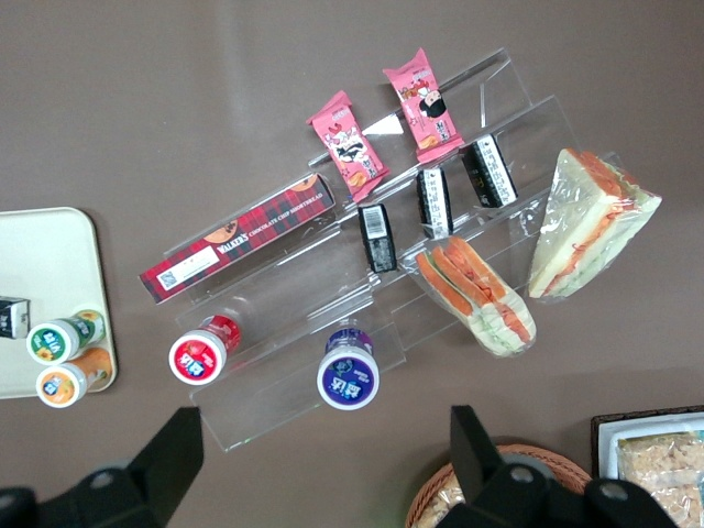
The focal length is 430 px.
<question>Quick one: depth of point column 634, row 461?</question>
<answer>56.3cm.</answer>
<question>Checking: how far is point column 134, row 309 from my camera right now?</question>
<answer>60.0cm.</answer>
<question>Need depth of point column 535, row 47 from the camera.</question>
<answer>55.1cm.</answer>
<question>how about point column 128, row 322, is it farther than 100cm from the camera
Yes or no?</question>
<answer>No.</answer>
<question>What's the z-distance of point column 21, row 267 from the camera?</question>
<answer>59.0cm.</answer>
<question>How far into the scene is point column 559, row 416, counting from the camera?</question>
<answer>61.7cm.</answer>
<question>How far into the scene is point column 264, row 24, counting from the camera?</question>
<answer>54.9cm.</answer>
